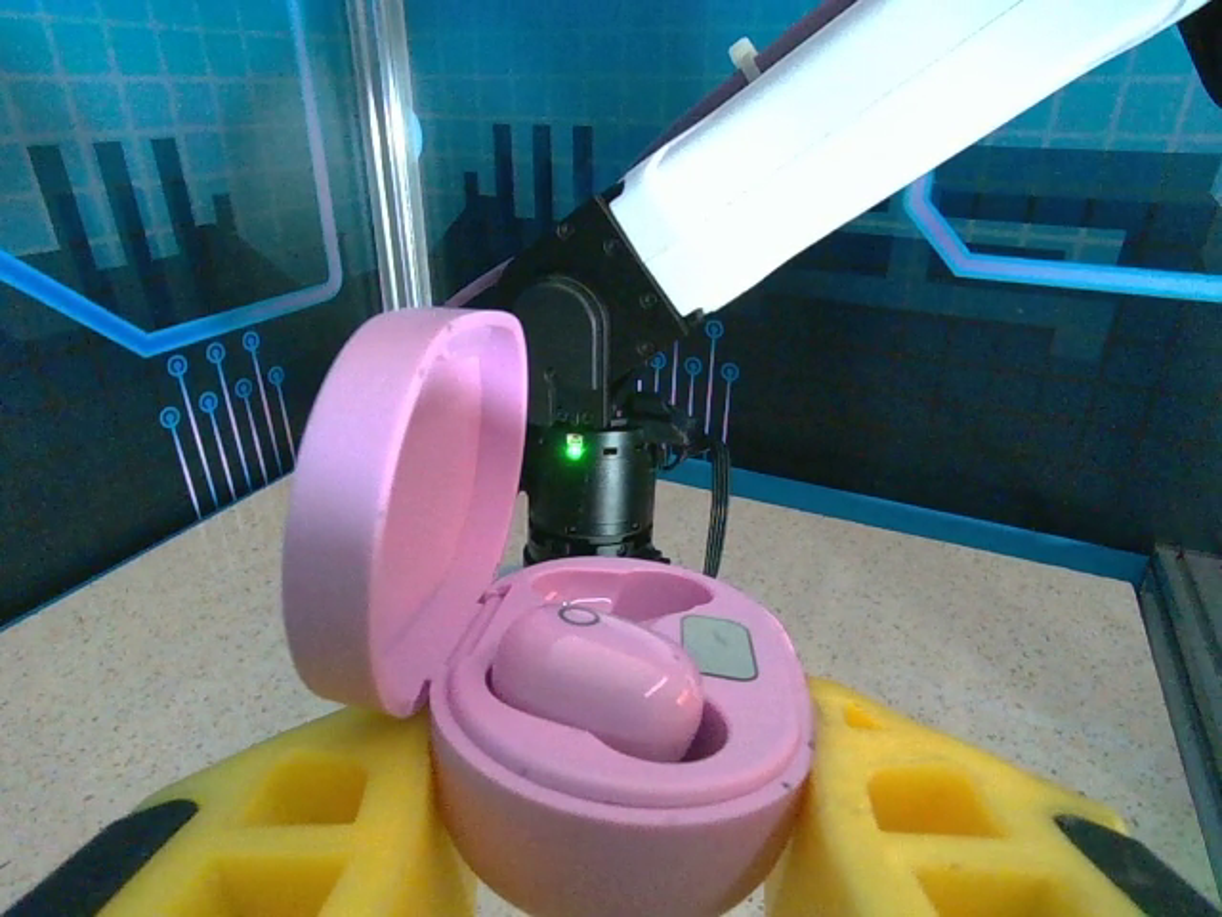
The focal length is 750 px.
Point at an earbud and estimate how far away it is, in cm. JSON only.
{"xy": [587, 669], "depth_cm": 6.7}
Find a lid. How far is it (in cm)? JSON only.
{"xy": [367, 581], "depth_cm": 5.6}
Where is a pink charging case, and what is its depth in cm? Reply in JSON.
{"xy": [569, 826], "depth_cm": 5.9}
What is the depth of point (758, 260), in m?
0.249
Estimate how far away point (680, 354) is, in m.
0.711
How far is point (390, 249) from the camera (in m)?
0.771
